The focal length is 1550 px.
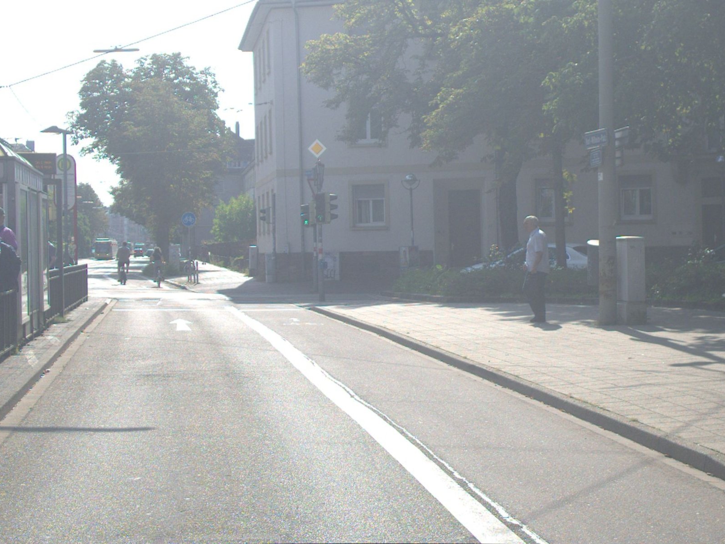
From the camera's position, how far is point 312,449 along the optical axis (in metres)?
11.6

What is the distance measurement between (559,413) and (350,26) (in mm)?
43655

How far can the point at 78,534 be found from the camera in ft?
27.0

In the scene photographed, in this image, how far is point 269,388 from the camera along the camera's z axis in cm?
1632

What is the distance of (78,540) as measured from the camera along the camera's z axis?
813cm

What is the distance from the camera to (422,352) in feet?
70.4

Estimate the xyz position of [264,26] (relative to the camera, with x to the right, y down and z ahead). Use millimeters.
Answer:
(-3940, -9843, 62584)

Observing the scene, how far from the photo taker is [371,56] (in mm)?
50818

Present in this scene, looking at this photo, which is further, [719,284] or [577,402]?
[719,284]

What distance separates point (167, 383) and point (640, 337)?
7.15 m

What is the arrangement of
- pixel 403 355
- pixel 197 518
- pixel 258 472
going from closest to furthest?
pixel 197 518
pixel 258 472
pixel 403 355

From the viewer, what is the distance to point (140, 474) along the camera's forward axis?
10364 mm

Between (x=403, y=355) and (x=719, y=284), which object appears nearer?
(x=403, y=355)

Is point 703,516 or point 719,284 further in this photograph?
point 719,284

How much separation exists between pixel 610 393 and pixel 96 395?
507cm

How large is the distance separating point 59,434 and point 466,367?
25.3 feet

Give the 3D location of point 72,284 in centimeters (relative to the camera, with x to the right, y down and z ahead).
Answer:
(-557, 24, 2987)

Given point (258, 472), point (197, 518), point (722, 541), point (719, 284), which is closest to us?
point (722, 541)

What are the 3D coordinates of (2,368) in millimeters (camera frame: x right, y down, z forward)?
(-4056, 1078, 17485)

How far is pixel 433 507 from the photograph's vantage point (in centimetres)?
905

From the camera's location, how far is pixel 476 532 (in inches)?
328

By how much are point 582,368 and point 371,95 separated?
33.0 metres

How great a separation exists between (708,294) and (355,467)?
1738cm
